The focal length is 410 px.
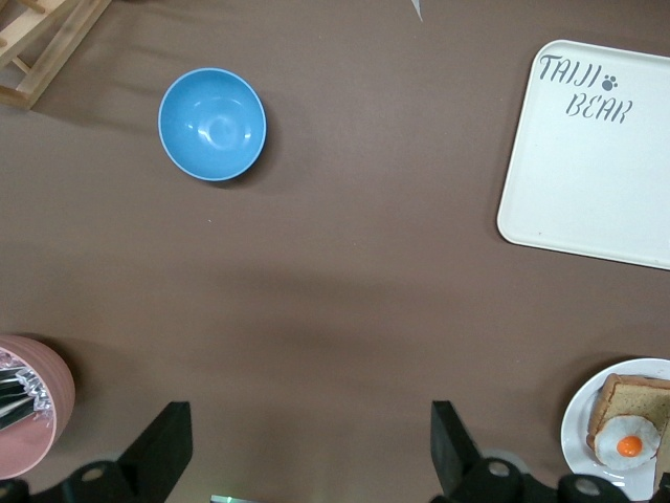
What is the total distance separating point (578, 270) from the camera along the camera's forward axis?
568mm

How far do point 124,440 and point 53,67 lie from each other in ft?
1.802

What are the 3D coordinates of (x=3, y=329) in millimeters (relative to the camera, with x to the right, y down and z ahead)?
(-504, 110, 606)

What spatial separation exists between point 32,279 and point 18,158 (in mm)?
173

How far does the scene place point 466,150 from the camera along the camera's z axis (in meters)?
0.545

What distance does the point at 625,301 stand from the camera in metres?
0.573

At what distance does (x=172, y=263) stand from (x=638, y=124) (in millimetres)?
664

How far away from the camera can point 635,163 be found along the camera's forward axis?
540 millimetres

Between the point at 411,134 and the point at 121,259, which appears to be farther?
the point at 121,259

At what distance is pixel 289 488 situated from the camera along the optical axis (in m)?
0.635

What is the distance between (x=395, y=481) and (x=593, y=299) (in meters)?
0.403

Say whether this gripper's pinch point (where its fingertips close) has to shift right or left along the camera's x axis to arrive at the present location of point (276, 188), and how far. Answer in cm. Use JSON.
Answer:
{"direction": "left", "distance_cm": 7.4}

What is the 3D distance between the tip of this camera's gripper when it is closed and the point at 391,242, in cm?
42.1

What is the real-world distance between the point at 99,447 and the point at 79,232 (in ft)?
1.122

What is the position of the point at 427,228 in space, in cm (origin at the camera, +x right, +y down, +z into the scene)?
(12.4, -3.8, 56.4)

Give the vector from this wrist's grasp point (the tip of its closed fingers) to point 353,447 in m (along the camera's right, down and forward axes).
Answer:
(0.034, 0.233, 0.457)

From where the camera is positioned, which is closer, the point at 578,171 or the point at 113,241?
the point at 578,171

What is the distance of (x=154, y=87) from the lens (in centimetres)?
54.4

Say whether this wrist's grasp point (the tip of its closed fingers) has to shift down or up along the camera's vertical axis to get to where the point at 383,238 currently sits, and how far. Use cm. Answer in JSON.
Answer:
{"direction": "up", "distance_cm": 8.7}

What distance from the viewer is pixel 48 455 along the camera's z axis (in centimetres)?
63.8

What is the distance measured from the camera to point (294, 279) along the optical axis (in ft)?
1.907

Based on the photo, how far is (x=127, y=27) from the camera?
0.532m

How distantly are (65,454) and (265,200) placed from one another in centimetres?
51.8

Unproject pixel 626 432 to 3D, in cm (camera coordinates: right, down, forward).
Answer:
(40.5, 24.7, 56.4)

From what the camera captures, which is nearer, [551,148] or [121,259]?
[551,148]
